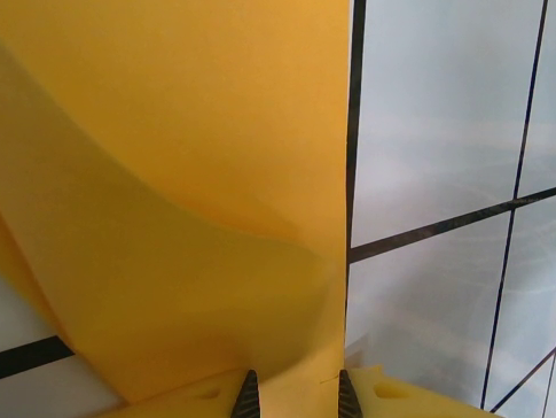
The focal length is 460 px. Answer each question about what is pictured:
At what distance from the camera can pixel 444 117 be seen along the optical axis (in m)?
0.126

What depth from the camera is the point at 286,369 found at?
98 mm

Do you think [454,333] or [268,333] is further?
[454,333]

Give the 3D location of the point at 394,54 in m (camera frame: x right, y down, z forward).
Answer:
(0.027, -0.036, 0.106)

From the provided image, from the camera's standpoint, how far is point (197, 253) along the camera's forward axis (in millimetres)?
77

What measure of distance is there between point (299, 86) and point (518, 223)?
0.440ft

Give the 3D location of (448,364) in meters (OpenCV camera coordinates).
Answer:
(0.062, 0.056, 0.161)

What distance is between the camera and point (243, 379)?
0.083 metres

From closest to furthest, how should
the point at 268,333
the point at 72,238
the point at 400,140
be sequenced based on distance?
the point at 72,238 → the point at 268,333 → the point at 400,140

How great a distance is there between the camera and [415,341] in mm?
140

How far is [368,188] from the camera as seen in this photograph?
10.9cm

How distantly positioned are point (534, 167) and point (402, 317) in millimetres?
96

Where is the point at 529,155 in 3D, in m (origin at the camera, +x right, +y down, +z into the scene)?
(0.097, -0.021, 0.173)

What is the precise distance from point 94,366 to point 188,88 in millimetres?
45

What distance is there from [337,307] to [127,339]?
0.050 meters

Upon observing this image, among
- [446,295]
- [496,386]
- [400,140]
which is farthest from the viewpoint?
[496,386]

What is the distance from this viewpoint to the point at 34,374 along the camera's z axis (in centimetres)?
6.5

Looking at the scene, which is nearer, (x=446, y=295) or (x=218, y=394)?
(x=218, y=394)

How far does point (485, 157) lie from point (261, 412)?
0.353 feet

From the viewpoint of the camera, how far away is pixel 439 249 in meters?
0.139

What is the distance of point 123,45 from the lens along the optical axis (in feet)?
0.209

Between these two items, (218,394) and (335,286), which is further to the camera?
(335,286)

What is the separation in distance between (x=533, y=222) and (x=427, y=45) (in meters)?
0.116
